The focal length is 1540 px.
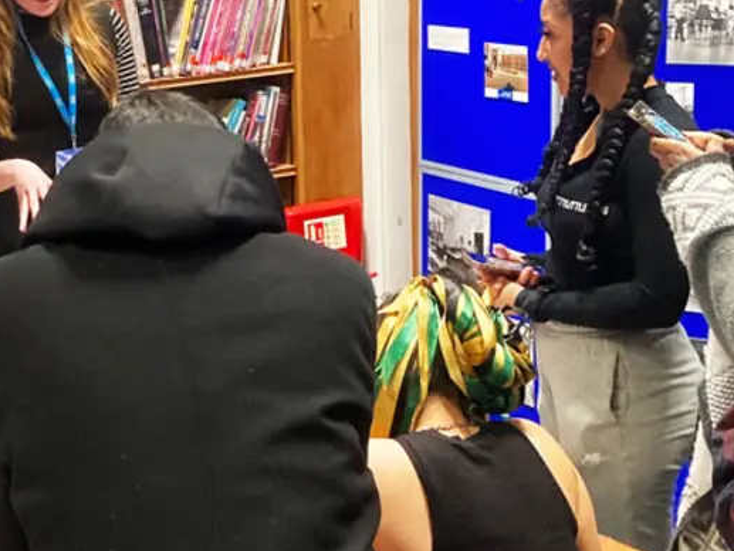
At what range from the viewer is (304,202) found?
526 centimetres

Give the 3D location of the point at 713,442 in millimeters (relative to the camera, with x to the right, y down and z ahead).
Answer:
(447, 217, 2072)

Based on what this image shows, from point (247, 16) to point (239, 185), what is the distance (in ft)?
11.9

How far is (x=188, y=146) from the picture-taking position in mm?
1497

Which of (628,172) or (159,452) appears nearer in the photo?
(159,452)

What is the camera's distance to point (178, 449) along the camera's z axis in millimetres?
1397

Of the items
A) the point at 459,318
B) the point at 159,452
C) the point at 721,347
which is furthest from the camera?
the point at 721,347

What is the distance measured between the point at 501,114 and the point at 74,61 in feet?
5.03

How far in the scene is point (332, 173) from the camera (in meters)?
5.31

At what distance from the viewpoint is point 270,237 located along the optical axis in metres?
1.49

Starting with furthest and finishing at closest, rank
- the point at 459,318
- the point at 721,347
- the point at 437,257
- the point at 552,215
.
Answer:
1. the point at 437,257
2. the point at 552,215
3. the point at 721,347
4. the point at 459,318

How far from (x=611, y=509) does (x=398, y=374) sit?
1.30m

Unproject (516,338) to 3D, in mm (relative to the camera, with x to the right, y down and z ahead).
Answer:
(183, 78, 1940)

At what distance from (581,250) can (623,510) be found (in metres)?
0.50

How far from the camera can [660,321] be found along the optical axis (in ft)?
9.31

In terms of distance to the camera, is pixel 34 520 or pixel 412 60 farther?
pixel 412 60

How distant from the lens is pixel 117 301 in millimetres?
1415

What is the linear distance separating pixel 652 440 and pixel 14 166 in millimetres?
1444

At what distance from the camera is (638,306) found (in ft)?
9.22

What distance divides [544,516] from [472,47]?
3.11m

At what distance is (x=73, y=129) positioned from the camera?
356cm

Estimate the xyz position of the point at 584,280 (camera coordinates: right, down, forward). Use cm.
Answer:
(40, 1, 293)

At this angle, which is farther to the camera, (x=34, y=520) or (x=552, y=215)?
(x=552, y=215)
